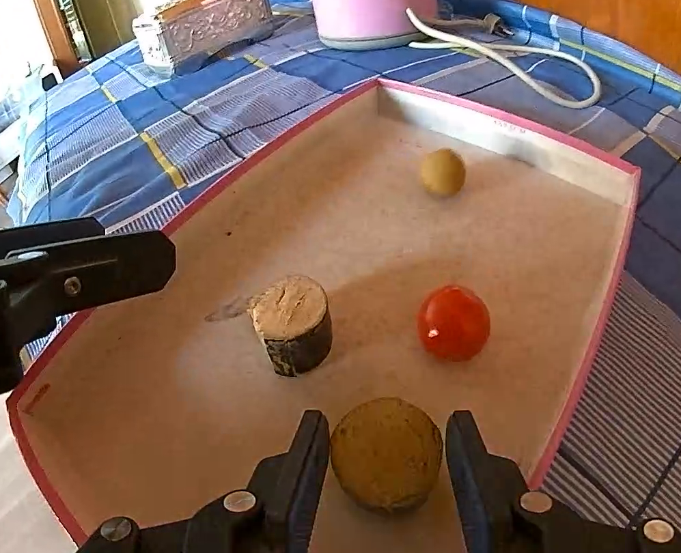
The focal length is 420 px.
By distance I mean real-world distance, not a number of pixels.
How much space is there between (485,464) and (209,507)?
0.061 meters

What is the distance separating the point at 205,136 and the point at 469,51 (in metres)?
0.280

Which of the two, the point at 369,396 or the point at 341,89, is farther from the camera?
the point at 341,89

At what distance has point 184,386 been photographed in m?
0.171

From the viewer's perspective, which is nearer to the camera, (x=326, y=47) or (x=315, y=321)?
(x=315, y=321)

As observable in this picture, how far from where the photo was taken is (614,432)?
0.133 metres

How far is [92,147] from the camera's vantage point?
1.235ft

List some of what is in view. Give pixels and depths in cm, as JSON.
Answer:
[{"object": "small beige round fruit", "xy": [442, 172], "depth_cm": 21.2}, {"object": "pink-rimmed tray", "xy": [615, 271], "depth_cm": 15.0}, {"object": "round yellow-brown fruit", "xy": [386, 459], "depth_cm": 11.5}, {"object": "red tomato", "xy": [454, 322], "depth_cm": 15.0}]

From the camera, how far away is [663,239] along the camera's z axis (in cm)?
19.6

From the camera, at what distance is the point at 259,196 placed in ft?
0.772

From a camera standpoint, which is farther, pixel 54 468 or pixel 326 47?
pixel 326 47

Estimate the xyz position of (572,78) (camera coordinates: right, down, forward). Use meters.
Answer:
(0.213, -0.196, 0.324)

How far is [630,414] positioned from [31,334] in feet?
0.677

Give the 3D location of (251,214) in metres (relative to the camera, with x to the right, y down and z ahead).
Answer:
(-0.051, -0.036, 0.234)

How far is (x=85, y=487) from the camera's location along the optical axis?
0.141m

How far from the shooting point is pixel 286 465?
8.9 cm

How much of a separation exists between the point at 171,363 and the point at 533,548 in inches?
6.48

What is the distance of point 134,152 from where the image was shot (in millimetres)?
337
